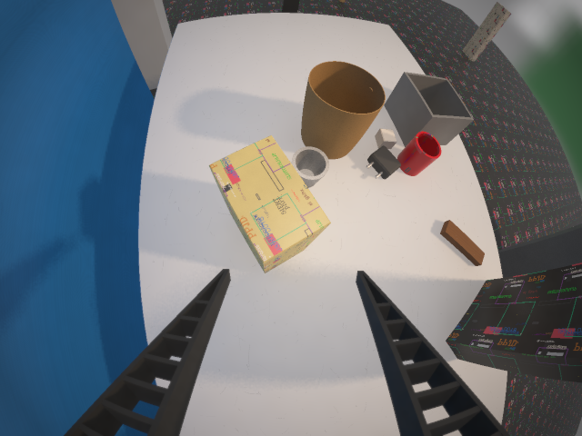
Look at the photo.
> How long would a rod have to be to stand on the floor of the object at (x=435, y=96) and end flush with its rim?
3.2in
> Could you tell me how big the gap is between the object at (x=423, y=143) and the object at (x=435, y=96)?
0.3in
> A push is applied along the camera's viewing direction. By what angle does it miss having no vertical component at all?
73 deg
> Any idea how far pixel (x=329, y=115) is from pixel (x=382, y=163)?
4.7in
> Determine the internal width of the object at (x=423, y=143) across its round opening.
1.6in
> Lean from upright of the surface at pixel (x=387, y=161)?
90 deg
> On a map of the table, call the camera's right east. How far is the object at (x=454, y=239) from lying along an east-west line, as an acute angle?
36 deg
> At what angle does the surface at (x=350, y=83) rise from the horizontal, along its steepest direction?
89 deg
